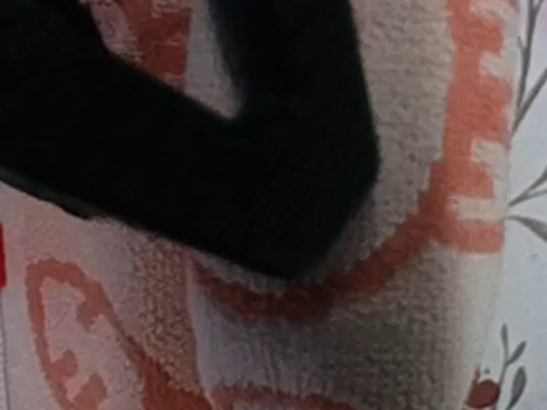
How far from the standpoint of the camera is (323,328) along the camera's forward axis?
0.249 ft

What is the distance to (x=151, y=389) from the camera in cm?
13.0

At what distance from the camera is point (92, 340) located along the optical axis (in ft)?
0.47

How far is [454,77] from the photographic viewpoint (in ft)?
0.23

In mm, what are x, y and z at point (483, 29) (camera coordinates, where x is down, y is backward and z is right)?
(-21, -72, 25)

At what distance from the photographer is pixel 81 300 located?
0.14 metres

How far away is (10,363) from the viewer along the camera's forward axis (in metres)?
0.17

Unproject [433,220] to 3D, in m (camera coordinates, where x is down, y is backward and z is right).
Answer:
(0.002, -0.074, 0.018)

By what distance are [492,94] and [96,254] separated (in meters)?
0.10

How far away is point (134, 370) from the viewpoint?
0.438ft

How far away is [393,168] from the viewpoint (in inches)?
2.86

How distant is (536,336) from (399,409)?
0.04 meters

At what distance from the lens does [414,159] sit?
0.07m

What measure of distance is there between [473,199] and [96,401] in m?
0.11

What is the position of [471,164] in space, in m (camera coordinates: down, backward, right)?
(-0.005, -0.074, 0.023)
